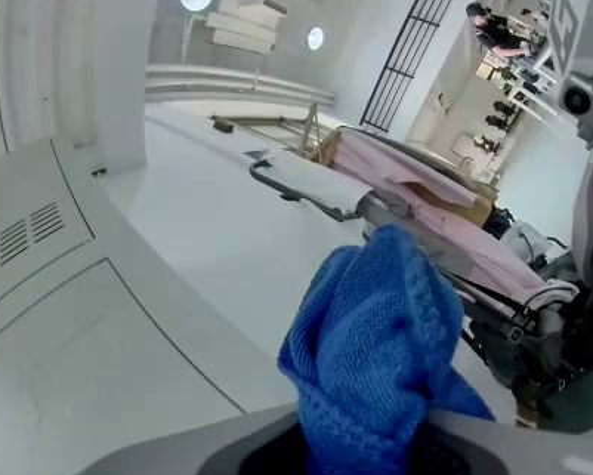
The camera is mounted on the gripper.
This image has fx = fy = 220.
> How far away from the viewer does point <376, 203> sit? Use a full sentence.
Measured from the camera, point <376, 203> is 0.738 metres away.
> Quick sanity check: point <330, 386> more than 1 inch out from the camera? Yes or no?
Yes
